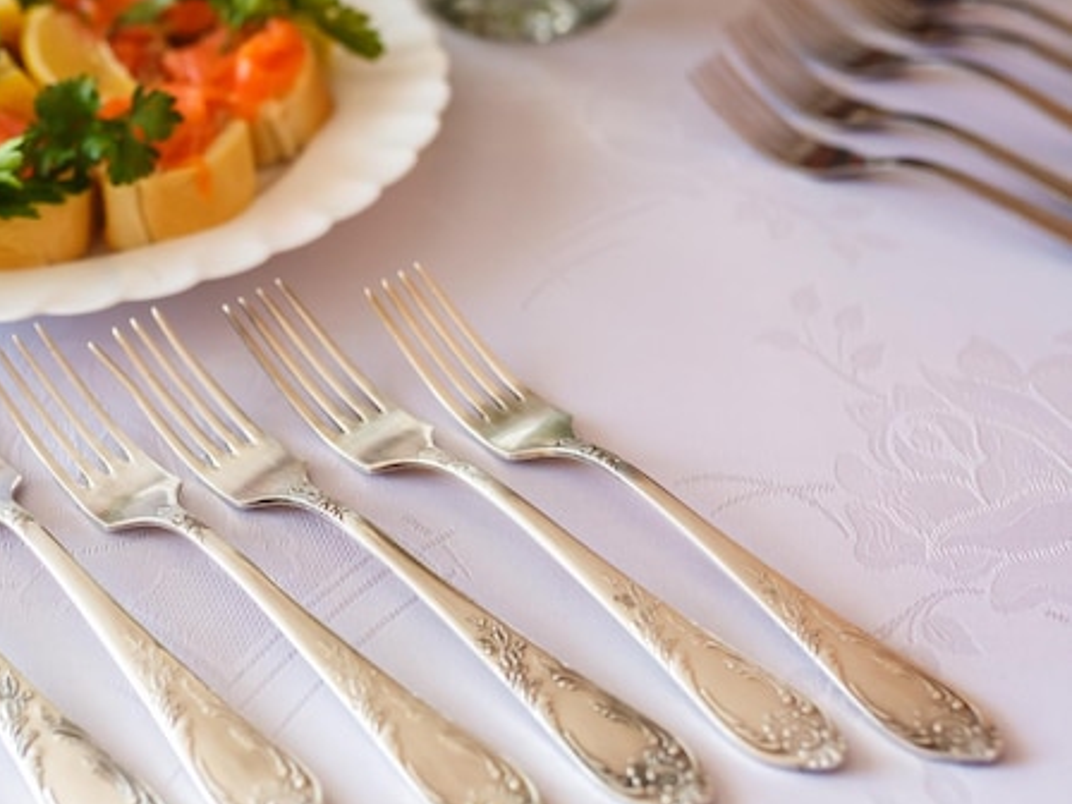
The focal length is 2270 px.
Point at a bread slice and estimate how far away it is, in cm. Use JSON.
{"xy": [8, 235], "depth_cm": 62.3}
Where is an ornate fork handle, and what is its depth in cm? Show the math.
Pixel: (826, 635)
Edges: (568, 439), (994, 759)
Size in the image = √((994 − 568)² + (759 − 439)²) = 533 px
Real size ≈ 11.8 cm
Depth = focal length × real size ÷ size in the image = 2270 × 11.8 ÷ 533 = 50.3 cm
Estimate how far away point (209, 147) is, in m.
0.640
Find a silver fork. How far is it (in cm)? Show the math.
Pixel: (766, 587)
Edges: (369, 295), (991, 759)
Size in the image = √((991 − 369)² + (759 − 295)²) = 776 px
Real size ≈ 18.5 cm
Depth = focal length × real size ÷ size in the image = 2270 × 18.5 ÷ 776 = 54.1 cm
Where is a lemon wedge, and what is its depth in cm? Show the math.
Pixel: (70, 53)
Edges: (22, 25), (135, 89)
Size in the image = √((135 − 22)² + (89 − 25)²) = 130 px
Real size ≈ 3.8 cm
Depth = focal length × real size ÷ size in the image = 2270 × 3.8 ÷ 130 = 66.4 cm
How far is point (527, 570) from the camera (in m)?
0.541
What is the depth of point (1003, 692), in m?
0.504
